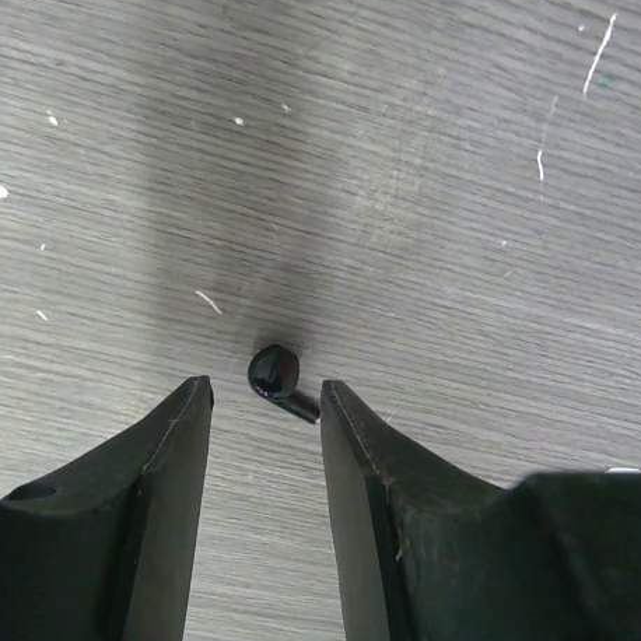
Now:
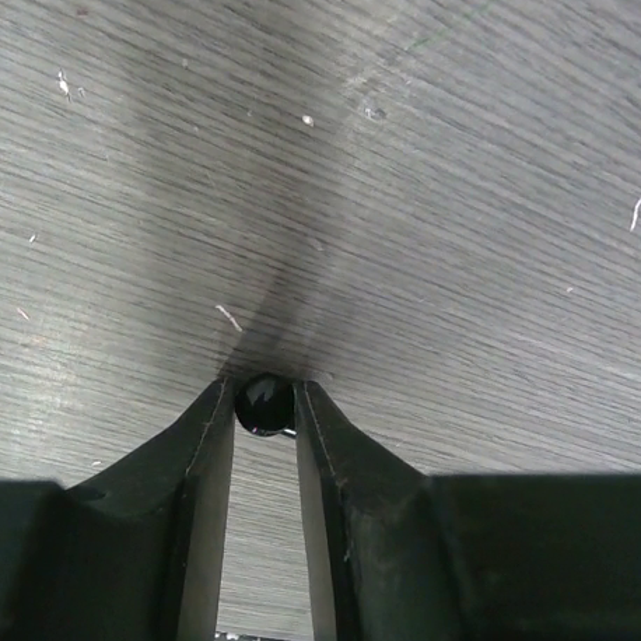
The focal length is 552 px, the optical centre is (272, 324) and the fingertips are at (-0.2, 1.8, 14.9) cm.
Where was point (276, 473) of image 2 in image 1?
[281, 459]
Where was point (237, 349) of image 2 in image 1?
[221, 331]
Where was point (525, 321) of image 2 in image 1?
[472, 278]
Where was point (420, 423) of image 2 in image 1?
[404, 394]
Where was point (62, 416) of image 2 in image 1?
[83, 412]
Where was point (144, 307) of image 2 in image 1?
[138, 299]
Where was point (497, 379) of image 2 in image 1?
[464, 341]
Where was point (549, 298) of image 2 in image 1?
[487, 254]
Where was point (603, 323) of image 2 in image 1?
[548, 274]
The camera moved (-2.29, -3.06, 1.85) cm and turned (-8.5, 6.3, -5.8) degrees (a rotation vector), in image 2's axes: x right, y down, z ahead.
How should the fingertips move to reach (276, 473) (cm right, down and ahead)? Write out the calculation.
In image 1: (281, 459)
Lens distortion: small
With the camera's turn undone = (281, 459) rotated by (8.5, -6.3, 5.8) degrees = (211, 372)
Parallax in y = 372 - 473 = -101 px
Pixels from centre = 372 - 324 = 48 px
Depth = (focal length × move down - pixels from centre × move ahead) / parallax = (552 × (-3.06) - 48 × 1.85) / (-101) = (-1689.12 - 88.8) / (-101) = -1777.92 / (-101) = 17.6 cm
Right of the camera = (x - centre x) × depth / focal length = (276 - 272) × 17.6 / 552 = 0.1 cm
Down from the camera = (y - centre y) × depth / focal length = (473 - 324) × 17.6 / 552 = 4.8 cm
Offset = (right, down, depth) - fingertips = (0.1, 4.8, 17.6) - (-0.2, 1.8, 14.9) = (0.3, 3.0, 2.7) cm
Between the fingers? no
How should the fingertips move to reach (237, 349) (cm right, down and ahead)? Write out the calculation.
In image 1: (221, 331)
Lens distortion: small
With the camera's turn undone = (221, 331) rotated by (8.5, -6.3, 5.8) degrees = (162, 240)
Parallax in y = 240 - 349 = -109 px
Pixels from centre = 240 - 324 = -84 px
Depth = (focal length × move down - pixels from centre × move ahead) / parallax = (552 × (-3.06) - (-84) × 1.85) / (-109) = (-1689.12 - (-155.4)) / (-109) = -1533.72 / (-109) = 14.1 cm
Right of the camera = (x - centre x) × depth / focal length = (237 - 272) × 14.1 / 552 = -0.9 cm
Down from the camera = (y - centre y) × depth / focal length = (349 - 324) × 14.1 / 552 = 0.6 cm
Offset = (right, down, depth) - fingertips = (-0.9, 0.6, 14.1) - (-0.2, 1.8, 14.9) = (-0.7, -1.2, -0.8) cm
Between the fingers? maybe
